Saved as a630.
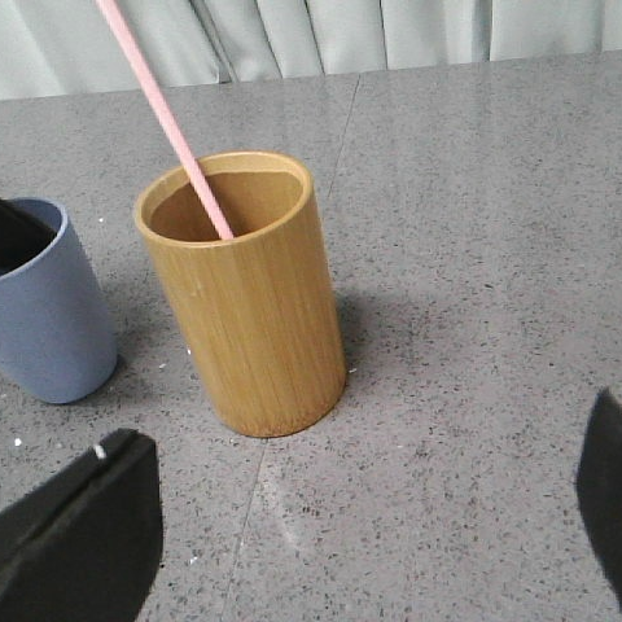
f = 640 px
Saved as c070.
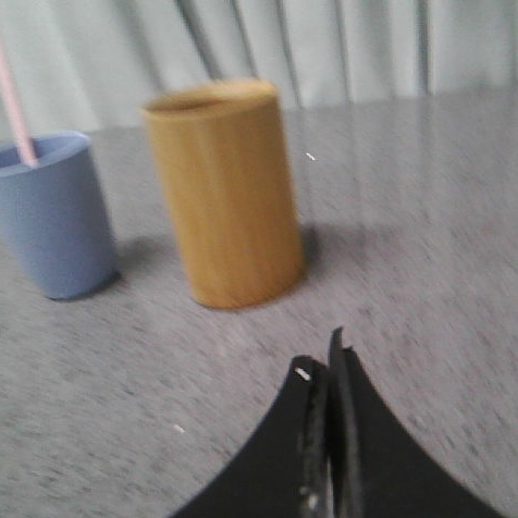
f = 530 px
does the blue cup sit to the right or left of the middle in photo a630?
left
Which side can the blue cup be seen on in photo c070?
left
